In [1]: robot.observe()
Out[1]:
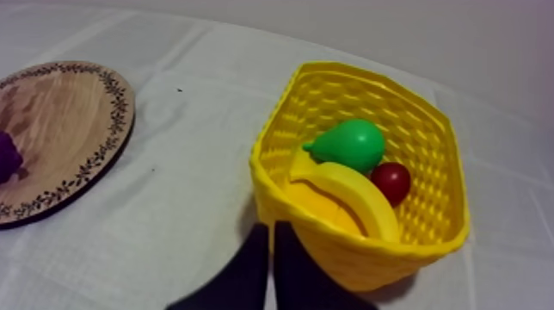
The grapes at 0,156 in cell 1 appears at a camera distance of 0.258 m.
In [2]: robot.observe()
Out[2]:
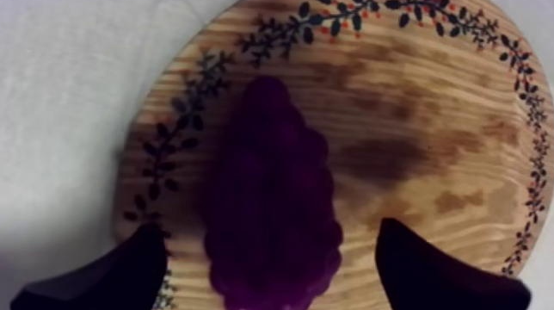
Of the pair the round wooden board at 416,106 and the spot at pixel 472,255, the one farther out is the spot at pixel 472,255.
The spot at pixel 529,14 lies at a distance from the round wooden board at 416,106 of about 0.106 m.
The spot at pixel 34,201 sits 0.154 m from the camera.
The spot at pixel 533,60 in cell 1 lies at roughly 0.518 m from the camera.
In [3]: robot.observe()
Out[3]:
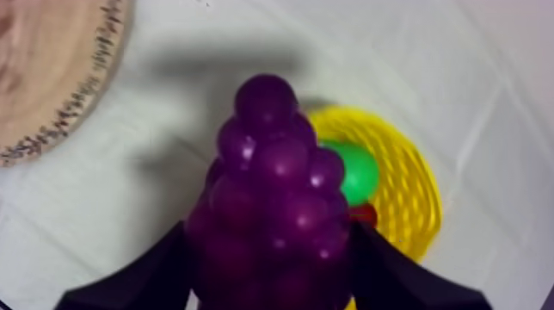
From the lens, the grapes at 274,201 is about 0.110 m away.
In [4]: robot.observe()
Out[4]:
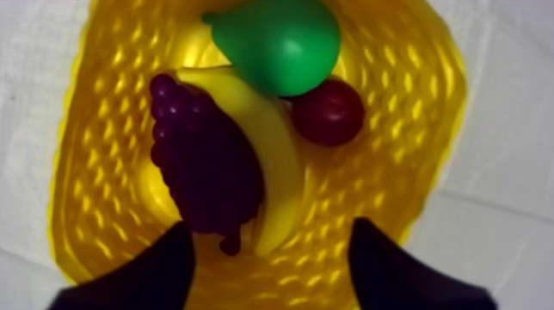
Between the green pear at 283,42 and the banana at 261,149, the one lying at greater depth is the banana.
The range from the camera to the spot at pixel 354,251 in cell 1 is 0.198 m.
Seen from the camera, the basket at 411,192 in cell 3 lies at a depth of 0.310 m.
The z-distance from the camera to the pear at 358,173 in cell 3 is 0.302 m.
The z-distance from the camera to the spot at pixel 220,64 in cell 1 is 0.499 m.
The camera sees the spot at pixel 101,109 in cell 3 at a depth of 0.299 m.
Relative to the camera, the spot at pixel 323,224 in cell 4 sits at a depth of 0.227 m.
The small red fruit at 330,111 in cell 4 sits 0.198 m from the camera.
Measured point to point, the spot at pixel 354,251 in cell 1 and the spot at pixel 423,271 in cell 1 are 0.154 m apart.
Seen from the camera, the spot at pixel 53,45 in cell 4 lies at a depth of 0.202 m.
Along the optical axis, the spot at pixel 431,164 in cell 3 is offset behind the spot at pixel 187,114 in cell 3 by 0.070 m.
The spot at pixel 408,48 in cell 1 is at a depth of 0.581 m.
